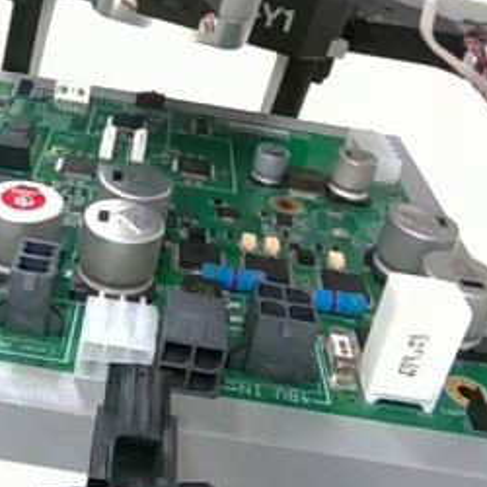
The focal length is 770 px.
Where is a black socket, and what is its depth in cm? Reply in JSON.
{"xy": [195, 339], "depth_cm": 13.8}
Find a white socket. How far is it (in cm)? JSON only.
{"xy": [123, 336], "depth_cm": 14.2}
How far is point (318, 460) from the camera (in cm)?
13.5
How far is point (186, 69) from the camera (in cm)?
74.3
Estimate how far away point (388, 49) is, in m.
2.391
